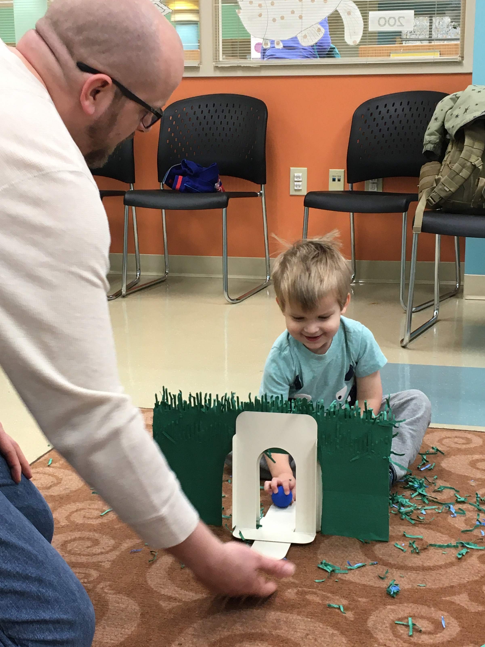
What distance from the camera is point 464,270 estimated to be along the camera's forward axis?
12.2ft

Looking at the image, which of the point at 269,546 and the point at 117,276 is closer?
the point at 269,546

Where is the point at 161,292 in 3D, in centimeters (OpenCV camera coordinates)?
(-40, -15, 388)

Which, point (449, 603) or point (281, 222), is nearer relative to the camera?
point (449, 603)

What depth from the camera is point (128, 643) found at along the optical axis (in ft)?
3.66

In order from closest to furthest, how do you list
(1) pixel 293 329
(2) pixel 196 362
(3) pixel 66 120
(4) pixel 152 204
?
(3) pixel 66 120
(1) pixel 293 329
(2) pixel 196 362
(4) pixel 152 204

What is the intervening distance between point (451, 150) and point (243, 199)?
1413 millimetres

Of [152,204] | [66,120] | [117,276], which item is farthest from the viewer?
[117,276]

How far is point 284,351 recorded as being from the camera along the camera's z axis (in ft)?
5.49

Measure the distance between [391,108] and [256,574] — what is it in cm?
300

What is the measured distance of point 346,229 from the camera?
398 centimetres

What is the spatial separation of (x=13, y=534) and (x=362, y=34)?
340 cm

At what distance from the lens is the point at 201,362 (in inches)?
103

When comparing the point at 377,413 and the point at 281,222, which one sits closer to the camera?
the point at 377,413

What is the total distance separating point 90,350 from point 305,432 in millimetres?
655

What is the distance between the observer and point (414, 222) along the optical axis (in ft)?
9.20

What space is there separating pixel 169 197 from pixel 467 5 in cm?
164

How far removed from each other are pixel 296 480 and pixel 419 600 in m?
0.31

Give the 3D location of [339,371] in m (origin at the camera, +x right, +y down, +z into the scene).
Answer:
(0.21, 0.10, 1.68)

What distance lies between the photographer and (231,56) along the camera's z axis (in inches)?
159

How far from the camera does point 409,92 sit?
3620 millimetres

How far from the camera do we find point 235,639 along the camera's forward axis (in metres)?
1.13

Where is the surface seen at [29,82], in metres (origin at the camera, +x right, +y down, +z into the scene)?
(-0.24, -0.27, 0.88)
